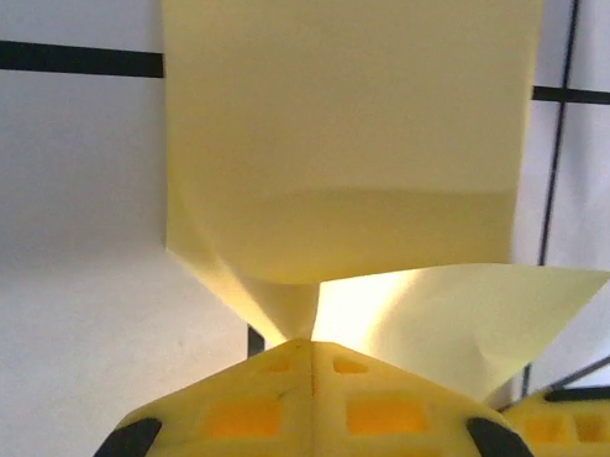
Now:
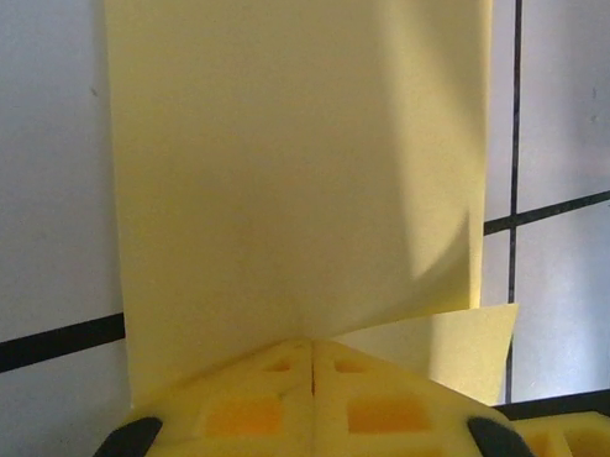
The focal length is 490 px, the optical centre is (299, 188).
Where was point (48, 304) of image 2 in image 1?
[79, 24]
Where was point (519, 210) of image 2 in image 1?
[571, 86]
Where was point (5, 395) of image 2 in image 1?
[37, 97]
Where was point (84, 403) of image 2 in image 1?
[107, 129]
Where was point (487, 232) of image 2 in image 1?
[531, 97]
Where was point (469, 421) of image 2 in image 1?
on the gripper
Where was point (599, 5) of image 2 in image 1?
out of view
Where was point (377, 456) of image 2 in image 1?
on the gripper
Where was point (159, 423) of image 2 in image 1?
on the gripper
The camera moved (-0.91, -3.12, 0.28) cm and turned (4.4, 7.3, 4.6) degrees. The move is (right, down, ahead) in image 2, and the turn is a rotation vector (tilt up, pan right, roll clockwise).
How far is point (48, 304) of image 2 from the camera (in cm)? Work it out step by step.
In image 1: (79, 24)
Lens distortion: small
With the camera's turn undone = (79, 24) rotated by (-4.4, -7.3, -4.6) degrees = (-7, 76)
Parallax in y = 76 - 304 = -228 px
Pixels from centre = 76 - 188 = -112 px
Depth = (focal length × move down - pixels from centre × move ahead) / parallax = (490 × (-3.12) - (-112) × 0.28) / (-228) = (-1528.8 - (-31.36)) / (-228) = -1497.44 / (-228) = 6.6 cm
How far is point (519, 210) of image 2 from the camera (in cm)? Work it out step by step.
In image 1: (571, 86)
Lens distortion: small
With the camera's turn undone = (571, 86) rotated by (-4.4, -7.3, -4.6) degrees = (485, 112)
Parallax in y = 112 - 210 = -98 px
Pixels from centre = 112 - 188 = -76 px
Depth = (focal length × move down - pixels from centre × move ahead) / parallax = (490 × (-3.12) - (-76) × 0.28) / (-98) = (-1528.8 - (-21.28)) / (-98) = -1507.52 / (-98) = 15.4 cm
